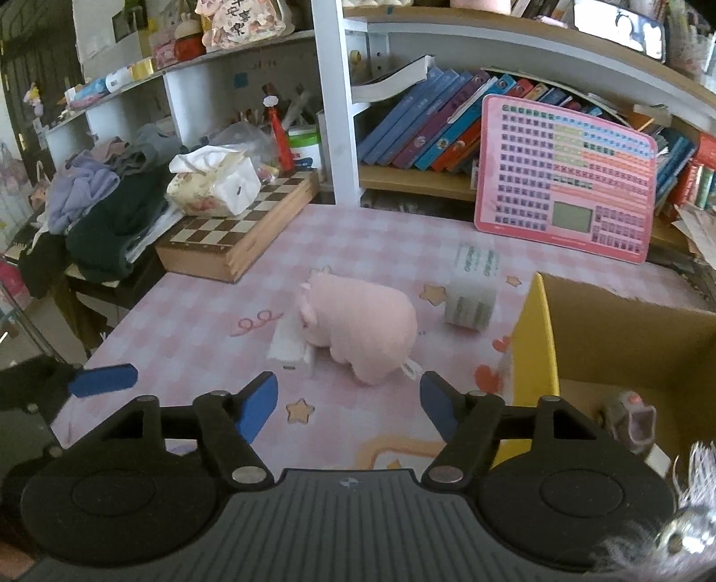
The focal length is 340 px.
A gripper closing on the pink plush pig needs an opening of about 0.096 m.
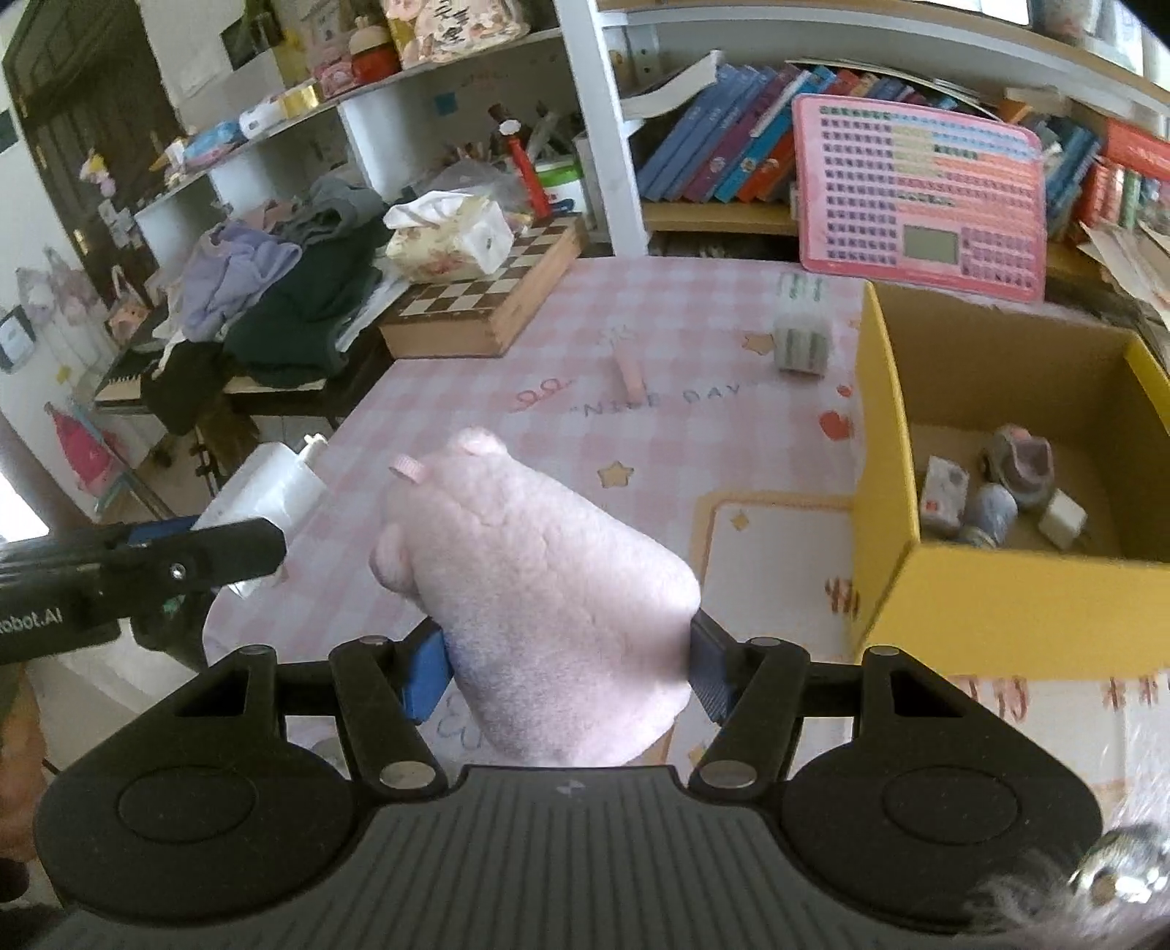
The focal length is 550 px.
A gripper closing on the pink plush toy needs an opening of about 0.053 m.
